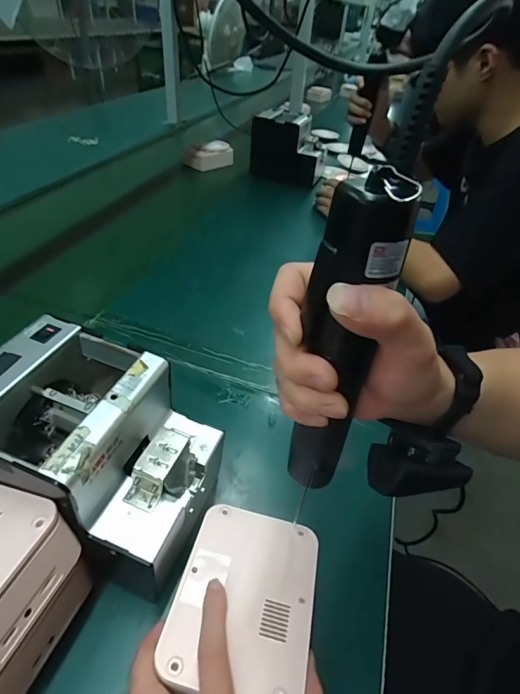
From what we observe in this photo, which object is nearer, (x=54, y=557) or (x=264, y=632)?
(x=54, y=557)

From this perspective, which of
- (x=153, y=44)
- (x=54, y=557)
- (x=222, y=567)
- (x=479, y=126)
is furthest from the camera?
(x=153, y=44)

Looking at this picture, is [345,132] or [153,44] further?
[153,44]

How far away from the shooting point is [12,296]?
23.26 inches

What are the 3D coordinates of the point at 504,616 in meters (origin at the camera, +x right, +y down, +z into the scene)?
(0.278, 0.306, 0.451)

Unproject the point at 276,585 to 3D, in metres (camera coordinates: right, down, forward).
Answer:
(0.012, 0.179, 0.300)

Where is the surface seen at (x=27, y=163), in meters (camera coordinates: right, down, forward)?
(-0.607, -0.480, 1.038)

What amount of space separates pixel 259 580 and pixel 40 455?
0.219 metres

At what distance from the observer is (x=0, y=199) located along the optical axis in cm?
92.4

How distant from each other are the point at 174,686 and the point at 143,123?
1.587 meters

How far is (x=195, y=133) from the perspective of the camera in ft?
4.949

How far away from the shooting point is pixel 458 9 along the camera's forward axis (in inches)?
29.13

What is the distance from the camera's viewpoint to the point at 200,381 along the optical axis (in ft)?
1.668

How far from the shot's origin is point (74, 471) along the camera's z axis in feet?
0.815

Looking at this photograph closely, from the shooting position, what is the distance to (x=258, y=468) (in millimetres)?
426

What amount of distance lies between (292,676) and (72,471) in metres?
0.192

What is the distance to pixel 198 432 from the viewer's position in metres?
0.357

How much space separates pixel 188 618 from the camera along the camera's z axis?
275mm

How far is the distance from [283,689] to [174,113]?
61.32 inches

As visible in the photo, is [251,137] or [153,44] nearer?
[251,137]

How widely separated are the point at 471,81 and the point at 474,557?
3.916ft

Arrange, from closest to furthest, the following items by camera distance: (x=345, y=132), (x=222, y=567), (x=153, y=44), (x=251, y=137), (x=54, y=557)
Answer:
(x=54, y=557)
(x=222, y=567)
(x=251, y=137)
(x=345, y=132)
(x=153, y=44)

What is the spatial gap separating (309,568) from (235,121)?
1734 millimetres
